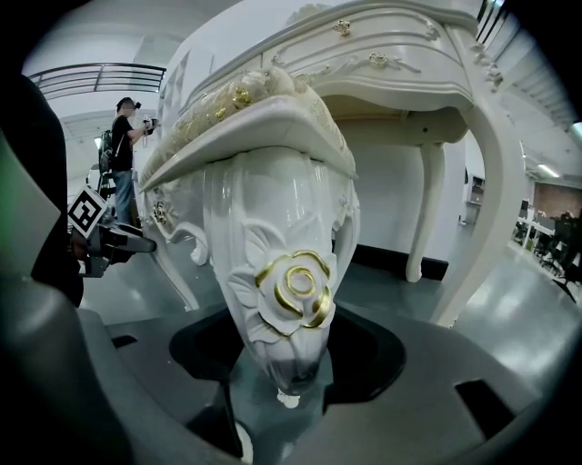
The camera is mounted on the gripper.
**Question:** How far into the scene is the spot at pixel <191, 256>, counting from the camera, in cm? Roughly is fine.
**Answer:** Approximately 63 cm.

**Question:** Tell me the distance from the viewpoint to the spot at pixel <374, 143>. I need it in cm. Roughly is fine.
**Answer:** Approximately 40 cm.

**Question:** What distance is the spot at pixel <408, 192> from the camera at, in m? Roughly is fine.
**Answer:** Approximately 0.43 m.

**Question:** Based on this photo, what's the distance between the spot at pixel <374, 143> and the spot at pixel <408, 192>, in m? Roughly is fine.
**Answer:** Approximately 0.23 m.

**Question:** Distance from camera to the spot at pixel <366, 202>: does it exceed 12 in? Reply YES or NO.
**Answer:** YES.

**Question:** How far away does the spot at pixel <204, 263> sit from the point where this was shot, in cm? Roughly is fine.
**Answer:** Approximately 65 cm.

